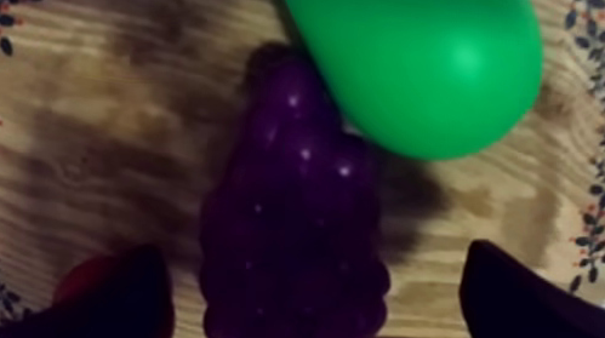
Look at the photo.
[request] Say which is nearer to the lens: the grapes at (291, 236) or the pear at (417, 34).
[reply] pear
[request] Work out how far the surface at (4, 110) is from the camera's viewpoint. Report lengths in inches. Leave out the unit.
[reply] 6.3
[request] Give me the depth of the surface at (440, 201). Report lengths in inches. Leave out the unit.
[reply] 7.3
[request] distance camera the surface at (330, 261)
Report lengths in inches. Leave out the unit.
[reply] 5.4
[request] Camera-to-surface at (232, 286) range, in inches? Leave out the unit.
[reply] 5.4
